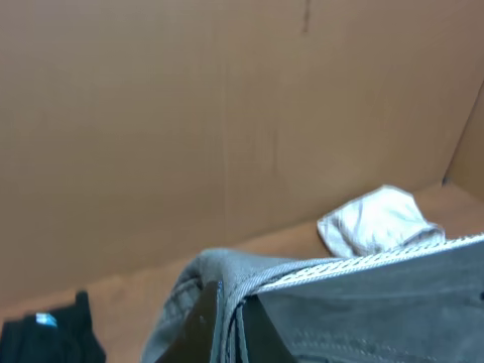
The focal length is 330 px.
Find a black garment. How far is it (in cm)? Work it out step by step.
Location: (33, 343)
Edges: (3, 327), (92, 327)
Span in pixels = 92 - 3 = 89 px
Physical span: about 18.3 cm
Depth = focal length * physical span / span in pixels = 330 * 18.3 / 89 = 67.9 cm
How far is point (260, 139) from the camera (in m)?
0.765
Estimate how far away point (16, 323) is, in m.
0.703
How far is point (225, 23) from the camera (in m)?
0.592
